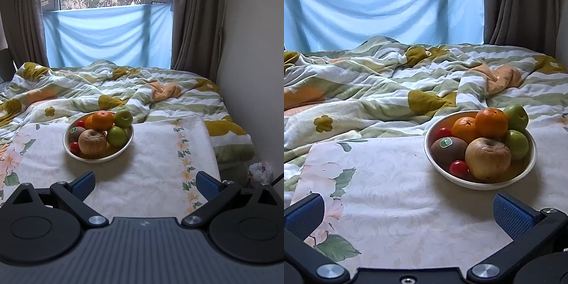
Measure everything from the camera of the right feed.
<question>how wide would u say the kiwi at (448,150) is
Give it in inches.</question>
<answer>Around 2.2 in</answer>
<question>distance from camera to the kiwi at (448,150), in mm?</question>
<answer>Around 416 mm</answer>
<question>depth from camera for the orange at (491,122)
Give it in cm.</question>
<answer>Around 40.7 cm</answer>
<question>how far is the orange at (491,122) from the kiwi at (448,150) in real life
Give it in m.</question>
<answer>Around 0.083 m</answer>
